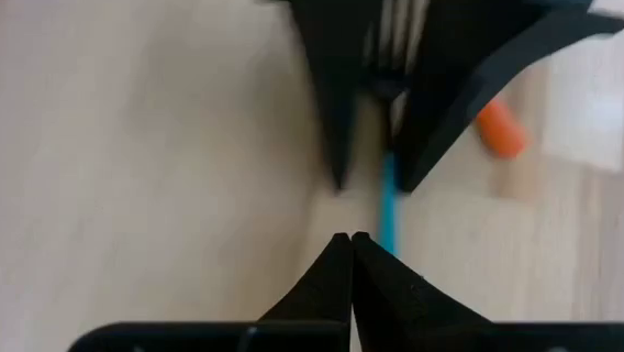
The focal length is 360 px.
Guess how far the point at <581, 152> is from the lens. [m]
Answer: It's about 0.157 m away.
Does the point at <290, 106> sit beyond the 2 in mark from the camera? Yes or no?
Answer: yes
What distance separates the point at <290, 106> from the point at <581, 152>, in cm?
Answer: About 13.3 cm.
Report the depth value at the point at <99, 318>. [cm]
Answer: That's 12.0 cm.
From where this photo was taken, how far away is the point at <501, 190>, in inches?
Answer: I'd estimate 5.9 in.
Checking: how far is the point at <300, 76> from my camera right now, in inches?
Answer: Maybe 5.8 in.
